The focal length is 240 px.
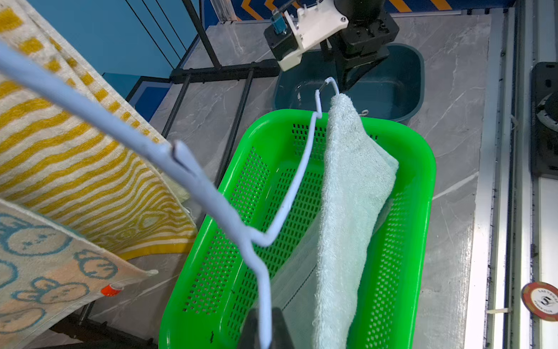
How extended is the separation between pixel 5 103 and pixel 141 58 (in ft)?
1.595

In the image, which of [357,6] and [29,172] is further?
[357,6]

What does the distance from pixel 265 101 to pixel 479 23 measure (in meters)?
0.449

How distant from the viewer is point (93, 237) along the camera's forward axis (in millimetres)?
315

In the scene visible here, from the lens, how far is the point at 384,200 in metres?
0.318

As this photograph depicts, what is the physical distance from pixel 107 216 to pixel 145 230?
9.6 centimetres

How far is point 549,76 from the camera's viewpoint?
0.417 meters

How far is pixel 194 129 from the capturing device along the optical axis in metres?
0.569

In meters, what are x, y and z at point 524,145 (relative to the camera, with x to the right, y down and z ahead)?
(0.369, -0.039, 0.383)

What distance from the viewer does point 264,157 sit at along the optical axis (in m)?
0.416

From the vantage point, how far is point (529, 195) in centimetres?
35.4

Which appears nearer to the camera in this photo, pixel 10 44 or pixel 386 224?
pixel 10 44

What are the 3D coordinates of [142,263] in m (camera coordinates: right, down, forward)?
(-0.260, 0.160, 0.435)

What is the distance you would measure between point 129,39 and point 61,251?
50.7 centimetres

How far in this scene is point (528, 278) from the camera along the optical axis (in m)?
0.310

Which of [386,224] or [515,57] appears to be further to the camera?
[515,57]

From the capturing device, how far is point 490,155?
0.388 m
